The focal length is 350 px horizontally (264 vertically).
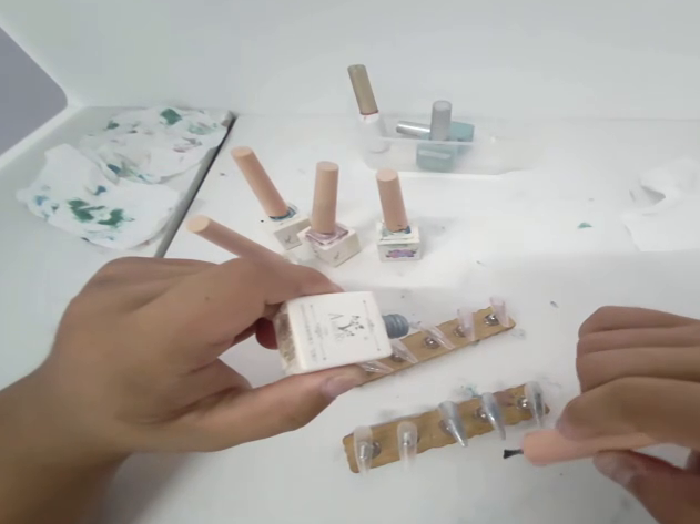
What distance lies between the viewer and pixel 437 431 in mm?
169

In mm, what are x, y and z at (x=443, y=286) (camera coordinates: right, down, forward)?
(67, 23, 244)

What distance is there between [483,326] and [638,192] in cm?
23.5

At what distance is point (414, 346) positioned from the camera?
0.675 ft

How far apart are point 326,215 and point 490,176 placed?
18.3 cm

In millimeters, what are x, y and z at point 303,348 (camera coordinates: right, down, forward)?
(-13, 33, 103)

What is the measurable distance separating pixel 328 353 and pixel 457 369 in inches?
5.21

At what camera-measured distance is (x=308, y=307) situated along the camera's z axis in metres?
0.110

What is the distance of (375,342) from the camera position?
0.109 metres

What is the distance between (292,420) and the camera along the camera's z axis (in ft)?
0.331

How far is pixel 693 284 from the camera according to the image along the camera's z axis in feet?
0.689

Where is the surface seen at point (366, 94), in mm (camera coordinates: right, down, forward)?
(17, -186, 325)

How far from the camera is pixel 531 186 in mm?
305

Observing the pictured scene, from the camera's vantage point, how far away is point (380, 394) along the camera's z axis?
0.645 ft

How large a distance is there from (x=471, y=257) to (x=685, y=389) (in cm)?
19.4

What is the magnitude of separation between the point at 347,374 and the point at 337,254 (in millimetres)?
165

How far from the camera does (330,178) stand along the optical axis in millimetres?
212
